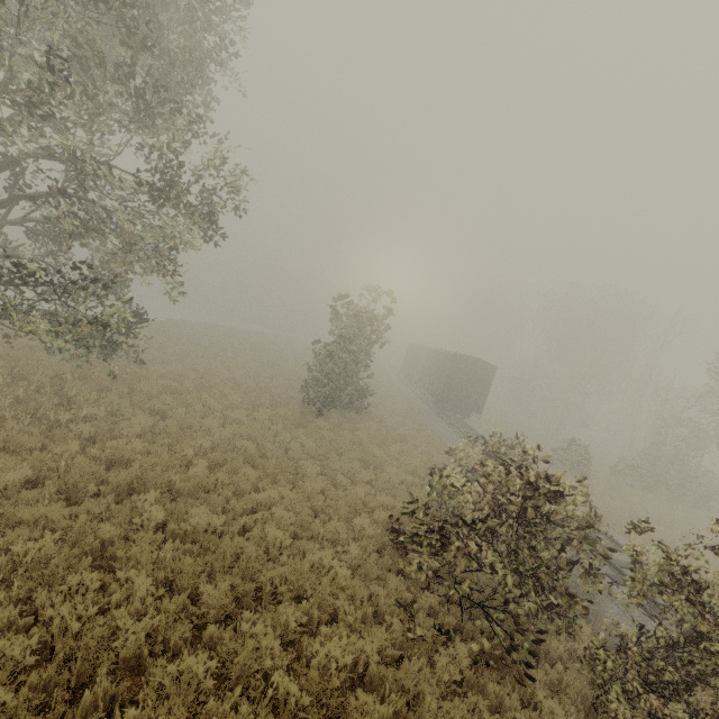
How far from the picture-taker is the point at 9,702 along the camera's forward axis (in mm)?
3652

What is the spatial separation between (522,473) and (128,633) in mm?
6230

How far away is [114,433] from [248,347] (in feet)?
82.8

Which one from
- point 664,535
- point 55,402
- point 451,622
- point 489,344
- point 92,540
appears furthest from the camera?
point 489,344

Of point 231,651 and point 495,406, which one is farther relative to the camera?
point 495,406

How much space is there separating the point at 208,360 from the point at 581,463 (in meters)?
24.1

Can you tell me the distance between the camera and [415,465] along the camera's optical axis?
15633mm

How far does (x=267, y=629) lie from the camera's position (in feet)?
16.5

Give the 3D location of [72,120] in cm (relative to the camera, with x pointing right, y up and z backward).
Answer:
(-639, 531, -800)

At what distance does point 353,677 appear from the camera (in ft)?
18.0

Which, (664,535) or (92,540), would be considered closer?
(92,540)

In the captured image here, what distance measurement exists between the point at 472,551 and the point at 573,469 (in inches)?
804

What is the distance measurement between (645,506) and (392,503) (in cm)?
1750

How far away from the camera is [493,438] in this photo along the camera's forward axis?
36.0 feet

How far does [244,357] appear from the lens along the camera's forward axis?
93.4ft

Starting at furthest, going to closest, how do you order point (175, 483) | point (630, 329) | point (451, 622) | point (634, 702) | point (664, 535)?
point (630, 329) > point (664, 535) > point (175, 483) > point (451, 622) > point (634, 702)

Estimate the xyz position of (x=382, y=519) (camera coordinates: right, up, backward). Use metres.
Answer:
(0.61, -4.26, -9.56)

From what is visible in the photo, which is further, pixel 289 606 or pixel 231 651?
pixel 289 606
